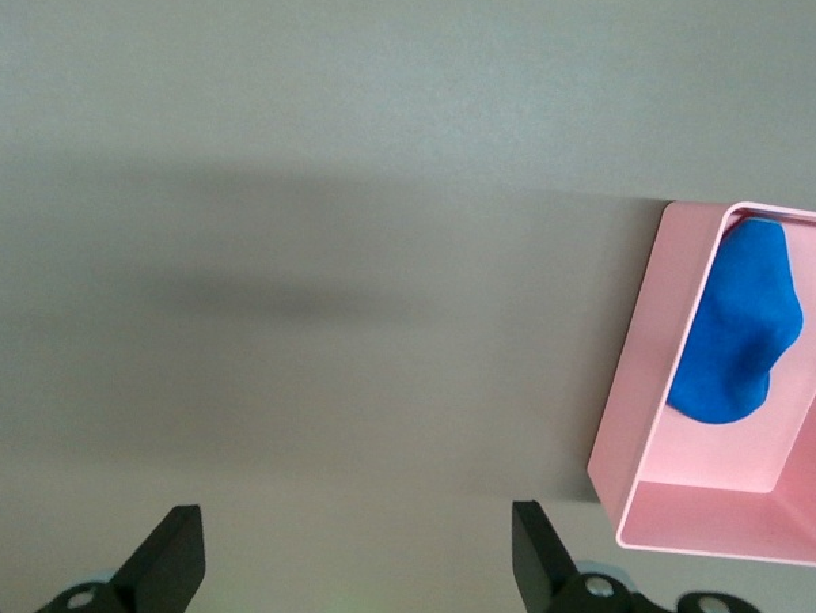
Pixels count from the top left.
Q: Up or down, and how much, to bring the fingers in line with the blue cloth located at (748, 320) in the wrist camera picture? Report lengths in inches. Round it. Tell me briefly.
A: Target offset 1 in up.
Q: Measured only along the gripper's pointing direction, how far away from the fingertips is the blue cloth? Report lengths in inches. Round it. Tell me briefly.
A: Roughly 12 in.
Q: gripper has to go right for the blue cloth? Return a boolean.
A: True
